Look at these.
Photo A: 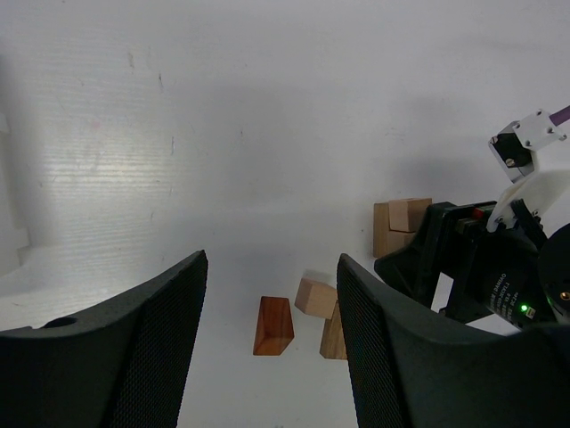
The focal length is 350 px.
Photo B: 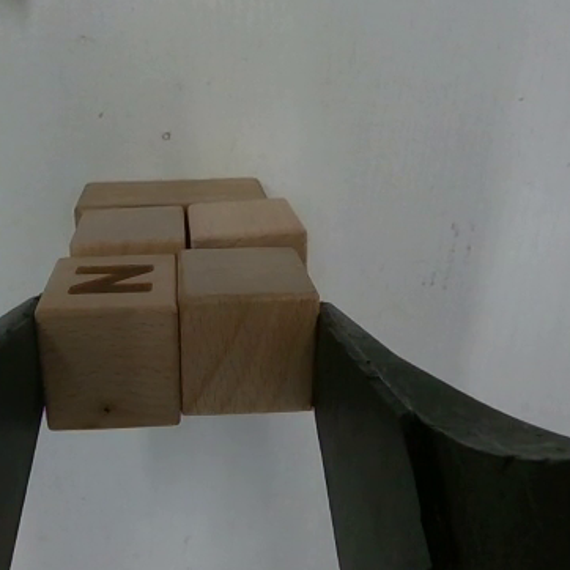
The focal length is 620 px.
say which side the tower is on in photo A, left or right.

Right.

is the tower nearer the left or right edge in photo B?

Left.

